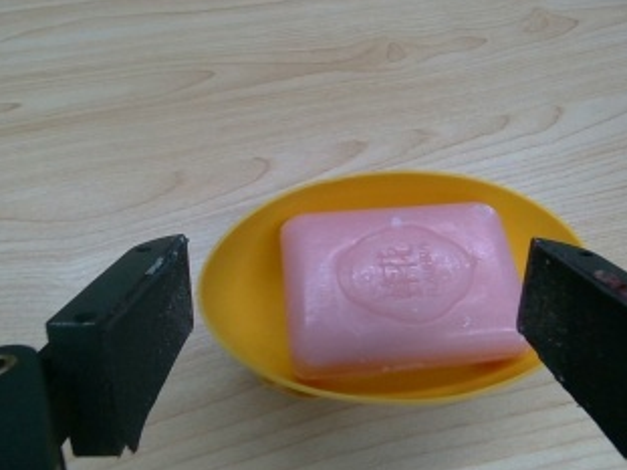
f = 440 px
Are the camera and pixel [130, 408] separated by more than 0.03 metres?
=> Yes
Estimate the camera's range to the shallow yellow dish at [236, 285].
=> 0.145 metres
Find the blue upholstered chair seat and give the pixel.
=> Can't see any blue upholstered chair seat
